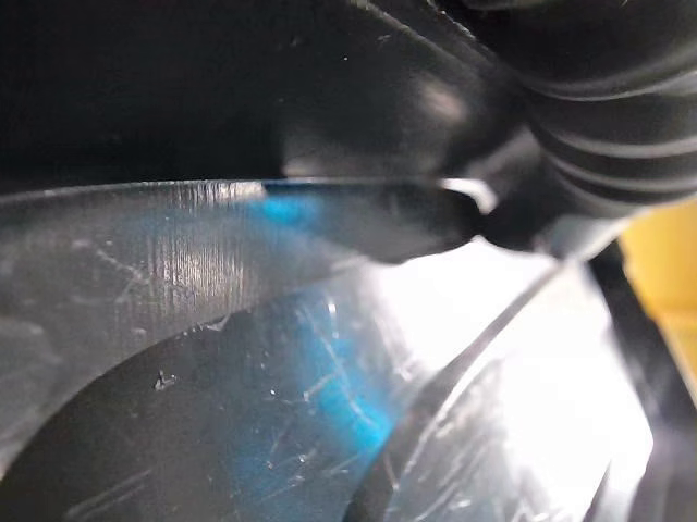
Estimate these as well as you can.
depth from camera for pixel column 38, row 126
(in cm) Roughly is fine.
6cm
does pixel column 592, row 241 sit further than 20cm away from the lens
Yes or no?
no
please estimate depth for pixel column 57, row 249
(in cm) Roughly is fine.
7cm
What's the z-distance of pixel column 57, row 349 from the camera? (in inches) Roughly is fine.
3in
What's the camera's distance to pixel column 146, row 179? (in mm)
78mm
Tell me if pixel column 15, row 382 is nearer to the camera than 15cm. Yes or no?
yes
